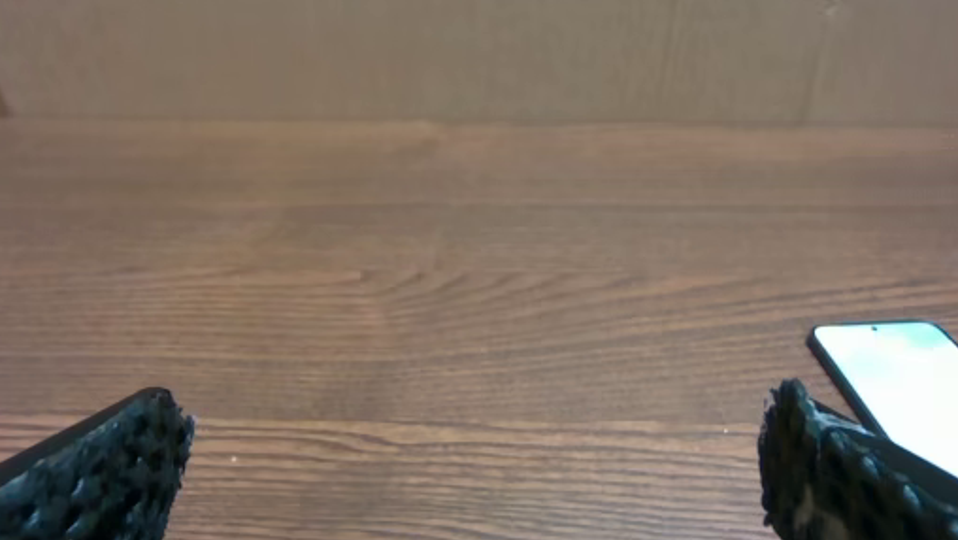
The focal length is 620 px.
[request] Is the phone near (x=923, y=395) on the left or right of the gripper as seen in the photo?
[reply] Right.
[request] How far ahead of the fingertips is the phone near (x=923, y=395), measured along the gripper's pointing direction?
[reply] ~6.3 inches.
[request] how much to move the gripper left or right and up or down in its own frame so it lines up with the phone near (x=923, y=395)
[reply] Right 8.7 inches and down 5.8 inches.
